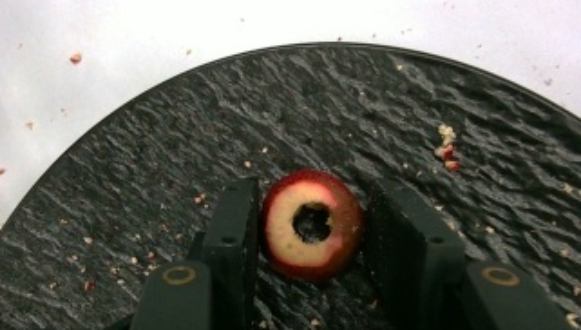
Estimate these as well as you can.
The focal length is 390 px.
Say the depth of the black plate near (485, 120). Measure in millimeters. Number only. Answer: 109
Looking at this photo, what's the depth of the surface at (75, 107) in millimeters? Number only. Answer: 151
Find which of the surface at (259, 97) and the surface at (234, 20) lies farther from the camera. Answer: surface at (234, 20)
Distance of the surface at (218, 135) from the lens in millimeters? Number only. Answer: 121
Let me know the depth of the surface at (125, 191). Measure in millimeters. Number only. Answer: 120
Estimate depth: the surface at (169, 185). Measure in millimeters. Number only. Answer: 121
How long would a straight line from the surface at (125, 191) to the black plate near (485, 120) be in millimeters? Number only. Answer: 107
